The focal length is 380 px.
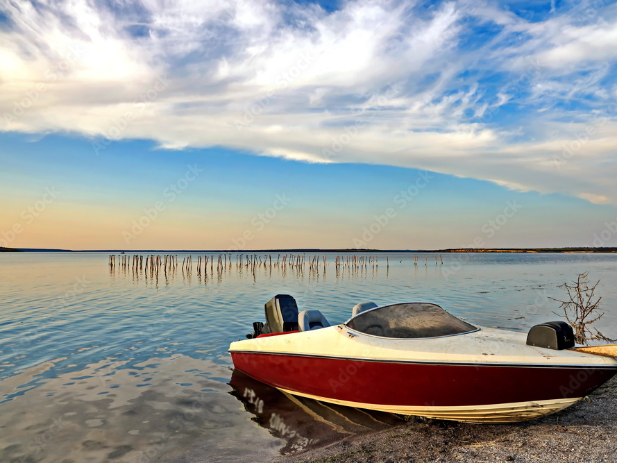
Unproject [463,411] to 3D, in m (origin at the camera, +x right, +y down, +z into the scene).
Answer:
(1.93, 2.24, 4.75)

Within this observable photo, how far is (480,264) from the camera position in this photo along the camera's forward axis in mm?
70311

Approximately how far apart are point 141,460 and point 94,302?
54.8 feet

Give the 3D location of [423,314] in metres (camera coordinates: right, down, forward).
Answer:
(1.71, 1.23, 5.67)

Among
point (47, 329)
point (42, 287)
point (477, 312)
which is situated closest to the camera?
point (47, 329)

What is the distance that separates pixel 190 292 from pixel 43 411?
19.4m

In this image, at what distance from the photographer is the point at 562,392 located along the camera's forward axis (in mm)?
4200

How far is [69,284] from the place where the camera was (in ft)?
94.7

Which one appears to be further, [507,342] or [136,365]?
[136,365]

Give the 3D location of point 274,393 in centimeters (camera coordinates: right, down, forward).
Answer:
(-63, 305, 720)

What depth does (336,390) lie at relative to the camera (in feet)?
19.1

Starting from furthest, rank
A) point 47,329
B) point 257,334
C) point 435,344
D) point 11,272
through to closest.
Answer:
point 11,272, point 47,329, point 257,334, point 435,344

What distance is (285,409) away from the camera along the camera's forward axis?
6460mm

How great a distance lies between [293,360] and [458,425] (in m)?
2.62

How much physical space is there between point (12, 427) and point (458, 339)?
666cm

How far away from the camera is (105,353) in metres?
10.0

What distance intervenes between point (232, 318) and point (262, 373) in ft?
28.4

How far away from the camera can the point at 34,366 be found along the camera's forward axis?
8941 millimetres

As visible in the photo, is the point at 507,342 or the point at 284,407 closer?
the point at 507,342

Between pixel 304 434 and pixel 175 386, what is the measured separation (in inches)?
130

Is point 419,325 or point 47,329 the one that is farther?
point 47,329

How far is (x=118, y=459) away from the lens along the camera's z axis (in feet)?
16.2

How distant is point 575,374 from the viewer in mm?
4082
